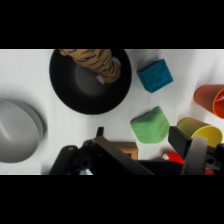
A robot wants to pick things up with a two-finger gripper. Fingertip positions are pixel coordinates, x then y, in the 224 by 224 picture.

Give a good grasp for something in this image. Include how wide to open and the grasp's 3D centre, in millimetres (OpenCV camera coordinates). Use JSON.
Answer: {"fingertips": [[137, 86], [169, 67]], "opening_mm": 90, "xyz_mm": [102, -91, 303]}

